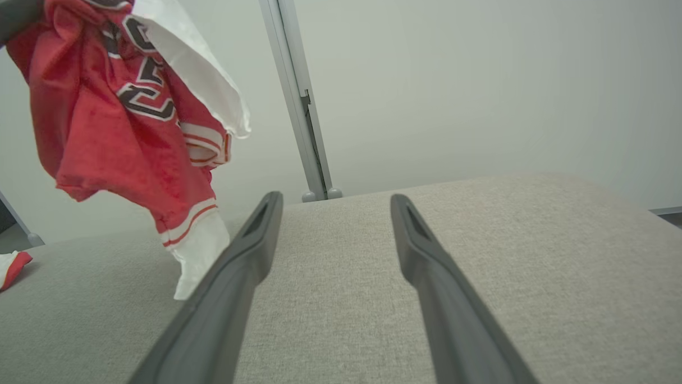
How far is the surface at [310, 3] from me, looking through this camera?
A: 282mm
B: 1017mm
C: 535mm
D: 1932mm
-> C
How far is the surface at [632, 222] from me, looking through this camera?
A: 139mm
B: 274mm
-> B
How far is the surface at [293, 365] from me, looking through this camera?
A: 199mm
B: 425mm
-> A
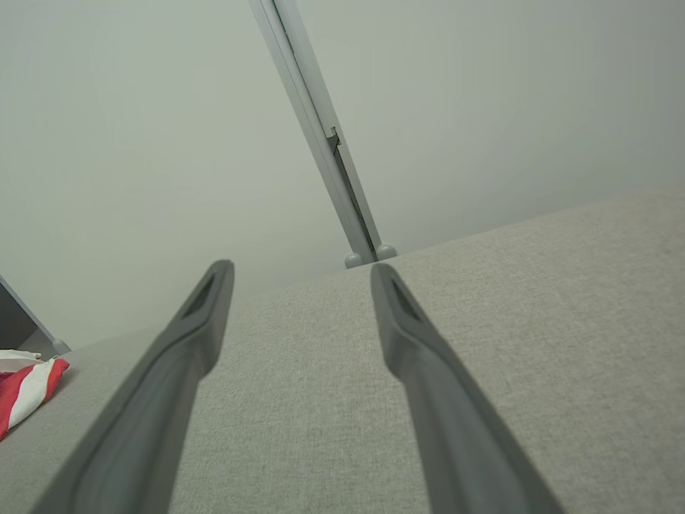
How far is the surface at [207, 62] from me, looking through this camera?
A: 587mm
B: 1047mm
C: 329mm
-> A
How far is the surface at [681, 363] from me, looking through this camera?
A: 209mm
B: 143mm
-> A
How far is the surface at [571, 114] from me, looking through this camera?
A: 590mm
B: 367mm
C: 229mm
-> A
